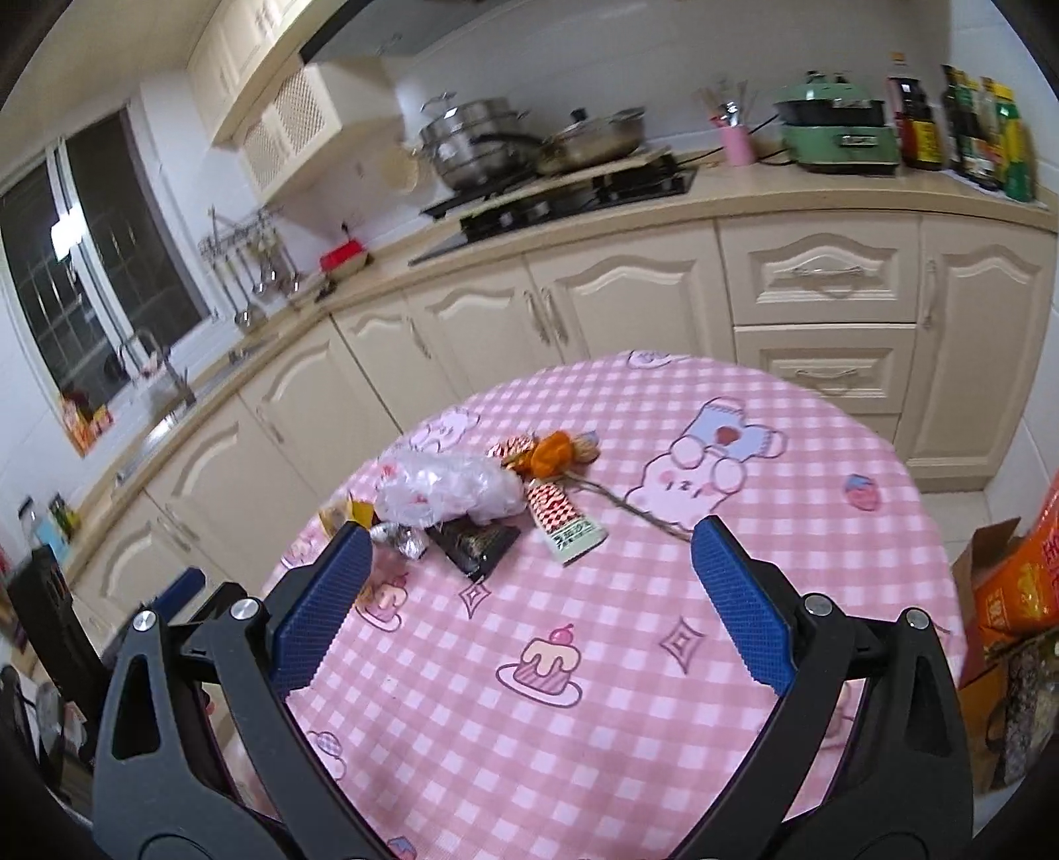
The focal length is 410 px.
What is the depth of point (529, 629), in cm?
22.7
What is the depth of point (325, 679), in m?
0.23
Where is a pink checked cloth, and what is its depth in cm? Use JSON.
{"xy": [595, 728], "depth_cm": 16.2}
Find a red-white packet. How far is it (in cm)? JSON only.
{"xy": [562, 520], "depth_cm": 27.7}
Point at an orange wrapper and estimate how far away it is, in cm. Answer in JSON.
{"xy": [549, 454], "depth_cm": 30.2}
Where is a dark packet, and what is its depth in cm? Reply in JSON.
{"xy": [477, 543], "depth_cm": 28.1}
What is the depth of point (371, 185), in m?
1.50
